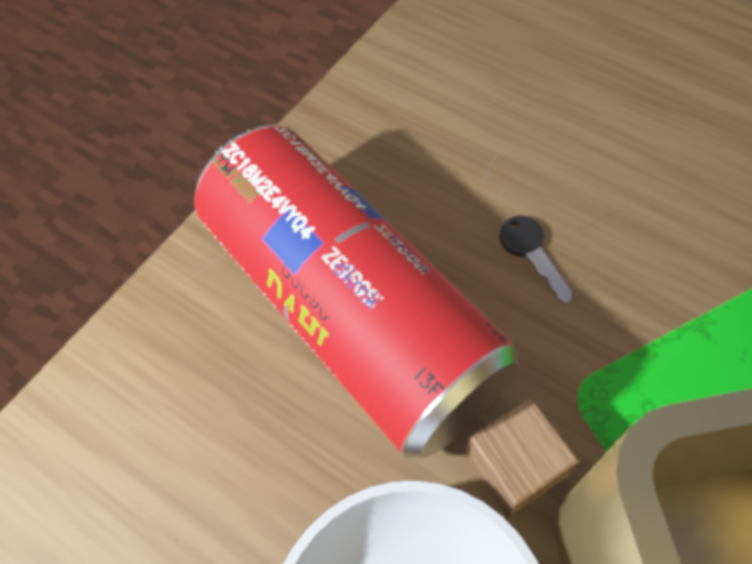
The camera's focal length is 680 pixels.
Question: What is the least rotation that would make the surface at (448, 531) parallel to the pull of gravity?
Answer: 44°.

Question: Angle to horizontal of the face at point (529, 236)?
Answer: 0°.

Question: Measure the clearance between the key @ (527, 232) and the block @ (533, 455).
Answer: 5.1 cm.

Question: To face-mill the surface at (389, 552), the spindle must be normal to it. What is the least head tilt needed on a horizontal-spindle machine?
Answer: 69°.

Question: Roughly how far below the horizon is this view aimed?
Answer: 62°.

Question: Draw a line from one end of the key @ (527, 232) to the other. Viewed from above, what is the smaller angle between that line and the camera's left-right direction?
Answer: 74°.

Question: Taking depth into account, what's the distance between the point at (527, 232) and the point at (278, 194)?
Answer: 11.0 cm.

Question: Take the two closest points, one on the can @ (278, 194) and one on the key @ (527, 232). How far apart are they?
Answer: 4.3 cm.

